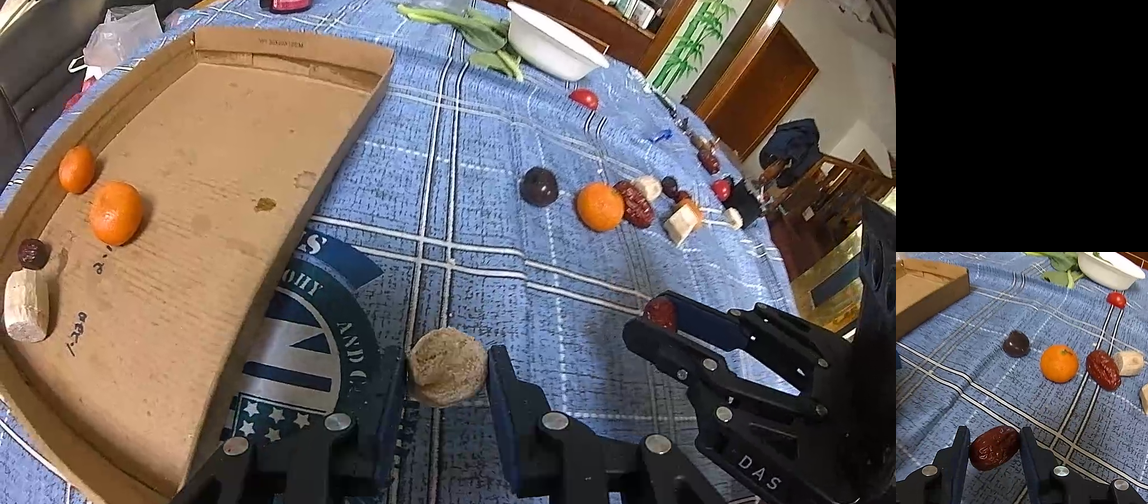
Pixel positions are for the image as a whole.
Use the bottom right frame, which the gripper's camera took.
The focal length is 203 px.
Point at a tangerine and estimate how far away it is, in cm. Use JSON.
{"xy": [1059, 363], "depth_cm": 17.0}
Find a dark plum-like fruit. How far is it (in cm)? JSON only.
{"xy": [1016, 343], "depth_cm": 19.7}
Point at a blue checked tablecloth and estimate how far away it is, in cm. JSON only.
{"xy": [963, 336], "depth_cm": 23.0}
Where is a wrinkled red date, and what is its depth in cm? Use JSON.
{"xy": [994, 448], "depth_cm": 10.7}
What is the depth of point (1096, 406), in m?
0.168
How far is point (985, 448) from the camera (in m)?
0.107
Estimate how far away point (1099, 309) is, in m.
0.251
